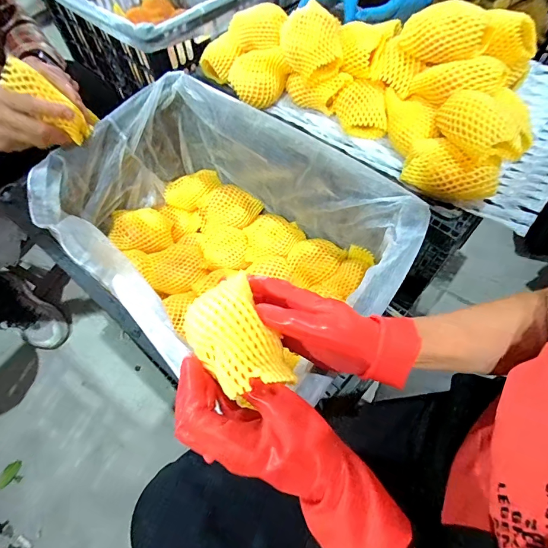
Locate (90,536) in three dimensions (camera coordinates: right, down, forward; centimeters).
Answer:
(-37.9, 54.2, 73.1)

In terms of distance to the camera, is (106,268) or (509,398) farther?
(106,268)

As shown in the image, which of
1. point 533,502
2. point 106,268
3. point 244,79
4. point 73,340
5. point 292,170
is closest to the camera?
point 533,502

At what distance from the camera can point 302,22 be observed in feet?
1.821

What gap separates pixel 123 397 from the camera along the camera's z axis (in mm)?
850

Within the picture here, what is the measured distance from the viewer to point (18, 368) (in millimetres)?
885

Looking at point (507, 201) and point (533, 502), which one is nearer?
point (533, 502)

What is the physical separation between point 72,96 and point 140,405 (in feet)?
2.153

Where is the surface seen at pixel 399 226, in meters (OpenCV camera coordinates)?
(0.157, -0.059, 0.444)

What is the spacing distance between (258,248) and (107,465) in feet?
1.999

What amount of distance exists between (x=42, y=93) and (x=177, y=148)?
0.856 ft

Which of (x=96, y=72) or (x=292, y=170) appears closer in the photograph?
(x=292, y=170)

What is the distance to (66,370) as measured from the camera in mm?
889

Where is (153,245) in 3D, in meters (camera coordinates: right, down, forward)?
(-0.223, -0.053, 0.655)

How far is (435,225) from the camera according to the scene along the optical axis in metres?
0.505

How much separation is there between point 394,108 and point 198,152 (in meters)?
0.375

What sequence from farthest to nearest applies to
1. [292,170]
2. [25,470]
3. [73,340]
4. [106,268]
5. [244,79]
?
[73,340] > [25,470] > [244,79] > [292,170] > [106,268]

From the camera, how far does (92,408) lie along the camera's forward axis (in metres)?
0.847

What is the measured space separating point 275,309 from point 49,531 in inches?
32.19

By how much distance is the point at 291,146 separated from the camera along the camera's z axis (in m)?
0.511

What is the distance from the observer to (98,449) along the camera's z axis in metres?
0.809

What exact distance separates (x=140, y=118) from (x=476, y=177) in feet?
1.711

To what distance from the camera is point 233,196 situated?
26.63 inches
